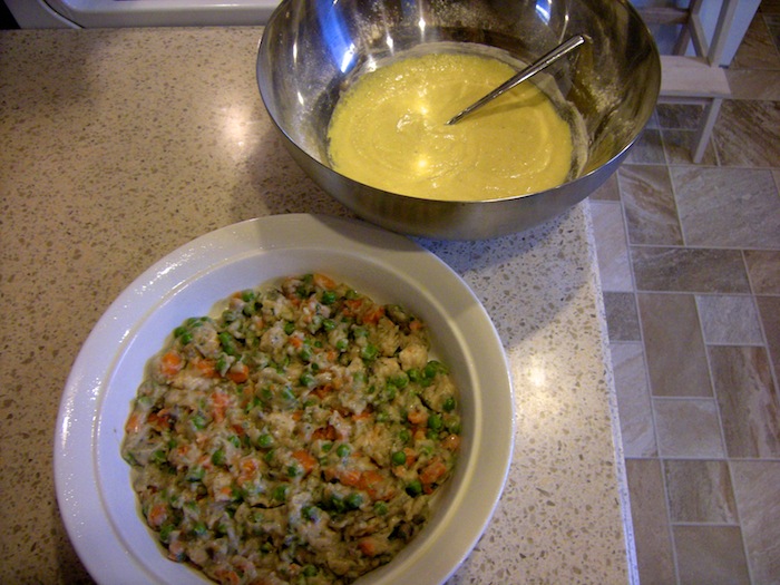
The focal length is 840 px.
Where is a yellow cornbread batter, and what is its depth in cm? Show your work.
Position in the image: (439, 152)
Opposite edges: (332, 120), (571, 143)
Apparent span = √((571 - 332)² + (143 - 120)²) = 240 px
Real span ≈ 19.2 cm
Depth = focal length × real span / apparent span = 840 × 19.2 / 240 = 67.2 cm
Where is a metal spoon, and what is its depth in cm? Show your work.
Position in the image: (523, 75)
Opposite edges: (447, 124), (583, 36)
Apparent span = √((583 - 447)² + (124 - 36)²) = 162 px
Real span ≈ 13.1 cm
Depth = focal length × real span / apparent span = 840 × 13.1 / 162 = 67.9 cm
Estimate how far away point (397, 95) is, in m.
0.702
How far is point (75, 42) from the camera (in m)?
0.807
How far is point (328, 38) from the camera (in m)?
0.706
